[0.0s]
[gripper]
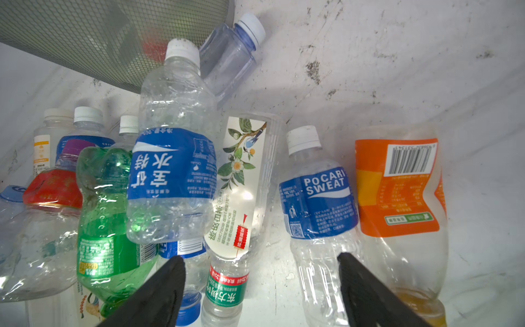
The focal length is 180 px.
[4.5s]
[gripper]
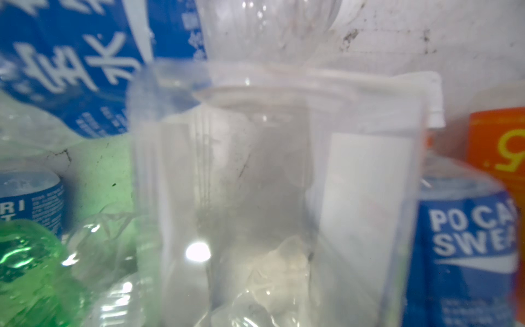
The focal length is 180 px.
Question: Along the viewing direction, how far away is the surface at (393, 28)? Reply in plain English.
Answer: The depth is 109 mm.

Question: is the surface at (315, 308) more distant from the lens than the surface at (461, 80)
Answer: nope

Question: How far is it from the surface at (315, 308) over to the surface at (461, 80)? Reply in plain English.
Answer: They're about 139 mm apart.

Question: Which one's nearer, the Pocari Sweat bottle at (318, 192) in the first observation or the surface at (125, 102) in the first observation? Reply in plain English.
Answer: Going with the Pocari Sweat bottle at (318, 192) in the first observation.

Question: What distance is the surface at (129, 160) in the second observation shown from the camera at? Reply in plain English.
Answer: 130 mm from the camera.

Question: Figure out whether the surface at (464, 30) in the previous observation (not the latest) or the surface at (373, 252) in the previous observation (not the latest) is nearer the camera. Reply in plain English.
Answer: I'd say the surface at (373, 252) in the previous observation (not the latest).

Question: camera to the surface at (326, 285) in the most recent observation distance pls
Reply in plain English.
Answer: It's 125 mm away.

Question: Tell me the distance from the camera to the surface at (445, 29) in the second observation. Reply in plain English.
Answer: Depth: 106 mm.

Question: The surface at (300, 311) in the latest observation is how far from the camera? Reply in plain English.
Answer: 124 mm, roughly.

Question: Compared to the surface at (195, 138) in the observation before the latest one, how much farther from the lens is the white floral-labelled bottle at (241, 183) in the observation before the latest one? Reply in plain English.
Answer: It's 25 mm deeper.

